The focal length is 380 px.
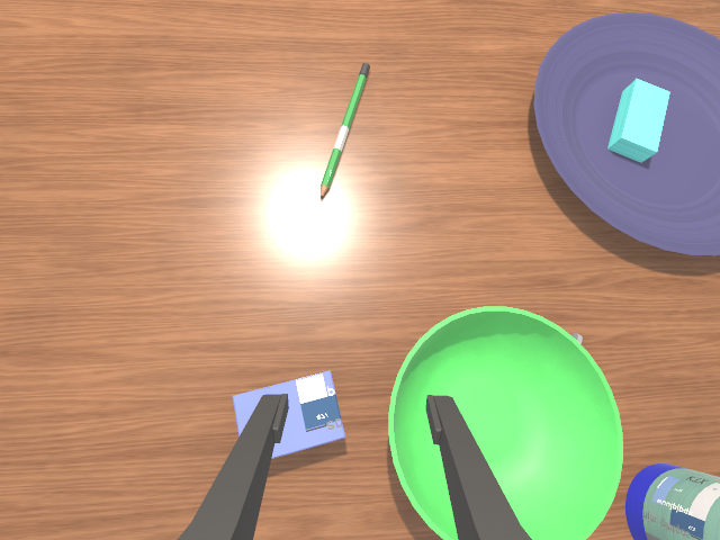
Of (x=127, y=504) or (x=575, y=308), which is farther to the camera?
(x=575, y=308)

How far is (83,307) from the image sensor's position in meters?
0.26

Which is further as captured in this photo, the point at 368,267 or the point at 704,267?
the point at 704,267

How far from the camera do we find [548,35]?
1.190 ft

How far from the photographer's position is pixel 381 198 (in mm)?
303

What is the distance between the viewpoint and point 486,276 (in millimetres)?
293

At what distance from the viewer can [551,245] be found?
304 millimetres

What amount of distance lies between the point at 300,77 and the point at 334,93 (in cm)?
3.3

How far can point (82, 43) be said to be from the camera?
0.32 metres

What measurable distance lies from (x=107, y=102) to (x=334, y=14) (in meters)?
0.21

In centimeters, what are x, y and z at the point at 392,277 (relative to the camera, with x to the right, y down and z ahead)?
(2.4, 0.6, 28.6)

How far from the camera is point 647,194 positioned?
32.0 cm

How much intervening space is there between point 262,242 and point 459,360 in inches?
6.65

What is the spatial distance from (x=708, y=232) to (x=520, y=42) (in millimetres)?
233

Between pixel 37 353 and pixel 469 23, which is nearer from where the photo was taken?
pixel 37 353

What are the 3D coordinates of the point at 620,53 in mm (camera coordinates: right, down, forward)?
(244, -203, 351)

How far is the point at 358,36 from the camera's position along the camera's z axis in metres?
0.34
